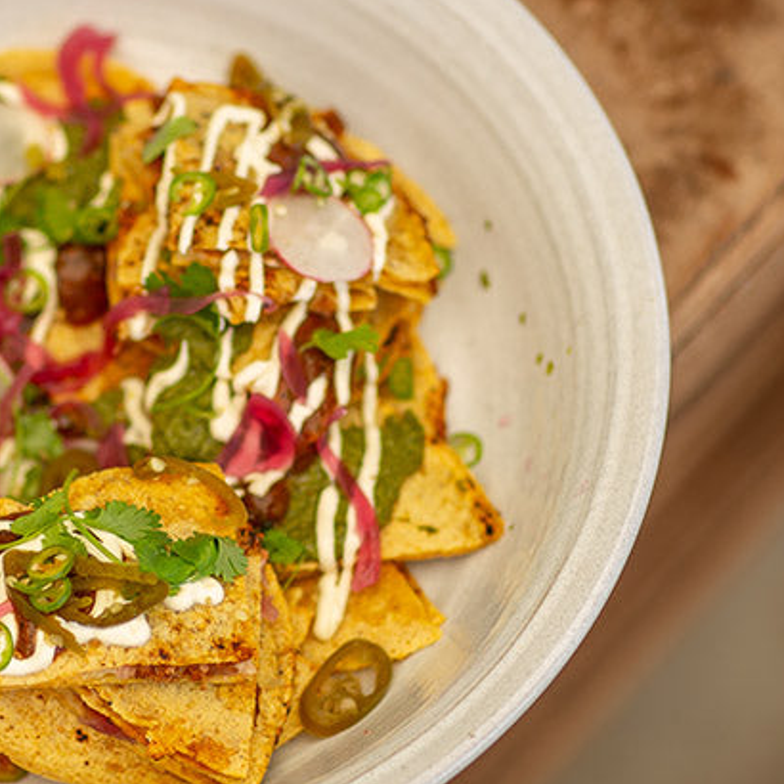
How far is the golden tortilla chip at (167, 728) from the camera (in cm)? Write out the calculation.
Opposite edges: (77, 691), (256, 690)
True span ≈ 4.1 cm
Apparent span = sqrt((256 - 77)^2 + (691 - 690)^2) = 179 px
Focal length ≈ 2970 px
Distance from the camera = focal length * true span / apparent span = 2970 * 4.1 / 179 = 68.0 cm
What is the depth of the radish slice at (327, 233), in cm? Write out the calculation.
Opposite edges: (268, 238), (374, 239)
True span ≈ 2.6 cm
Apparent span = sqrt((374 - 268)^2 + (239 - 238)^2) = 106 px
Distance from the camera = focal length * true span / apparent span = 2970 * 2.6 / 106 = 72.8 cm
